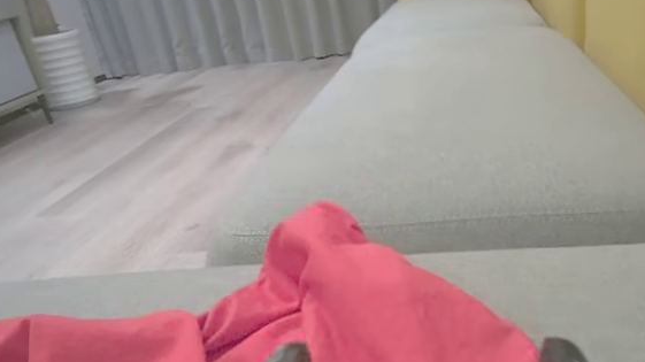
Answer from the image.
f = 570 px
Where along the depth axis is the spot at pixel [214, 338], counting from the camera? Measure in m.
The depth is 0.34 metres.
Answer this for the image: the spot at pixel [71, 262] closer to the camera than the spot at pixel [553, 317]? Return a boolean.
false
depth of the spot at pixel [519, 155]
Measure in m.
It's 0.62 metres away.
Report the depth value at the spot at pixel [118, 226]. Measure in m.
Roughly 1.62 metres from the viewpoint.
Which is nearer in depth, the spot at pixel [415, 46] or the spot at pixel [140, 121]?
The nearer one is the spot at pixel [415, 46].
